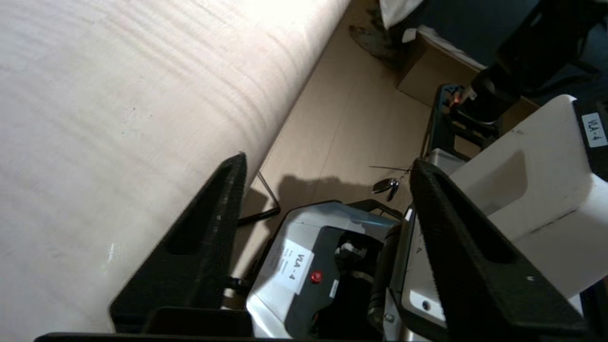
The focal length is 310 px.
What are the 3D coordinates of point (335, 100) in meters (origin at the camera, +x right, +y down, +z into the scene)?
(0.126, -0.327, 1.341)

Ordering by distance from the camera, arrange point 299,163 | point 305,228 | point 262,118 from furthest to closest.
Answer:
point 299,163 > point 305,228 > point 262,118

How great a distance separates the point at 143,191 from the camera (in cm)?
15.4

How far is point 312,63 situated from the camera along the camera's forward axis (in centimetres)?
28.6

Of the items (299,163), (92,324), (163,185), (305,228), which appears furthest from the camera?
(299,163)

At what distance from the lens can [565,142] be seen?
10.24 inches

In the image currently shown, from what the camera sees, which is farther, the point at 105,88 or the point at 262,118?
the point at 262,118

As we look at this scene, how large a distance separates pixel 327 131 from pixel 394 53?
710 mm

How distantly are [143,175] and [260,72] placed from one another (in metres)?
0.114

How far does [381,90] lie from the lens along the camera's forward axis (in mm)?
1492

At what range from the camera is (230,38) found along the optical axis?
0.752ft

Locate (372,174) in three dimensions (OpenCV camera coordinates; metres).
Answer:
(0.256, -0.009, 1.208)

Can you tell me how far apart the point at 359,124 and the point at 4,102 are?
1.245 metres

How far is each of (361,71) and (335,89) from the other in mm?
232

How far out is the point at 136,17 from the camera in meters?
0.207

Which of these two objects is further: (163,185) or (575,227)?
(575,227)

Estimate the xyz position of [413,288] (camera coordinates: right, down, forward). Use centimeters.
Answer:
(13.1, 13.8, 38.1)

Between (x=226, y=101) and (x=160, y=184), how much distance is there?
71mm

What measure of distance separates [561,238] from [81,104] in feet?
1.111

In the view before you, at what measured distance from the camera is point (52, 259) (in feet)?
0.419

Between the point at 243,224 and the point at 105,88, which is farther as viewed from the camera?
the point at 243,224

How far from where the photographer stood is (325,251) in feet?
2.368

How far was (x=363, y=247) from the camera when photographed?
0.823 m
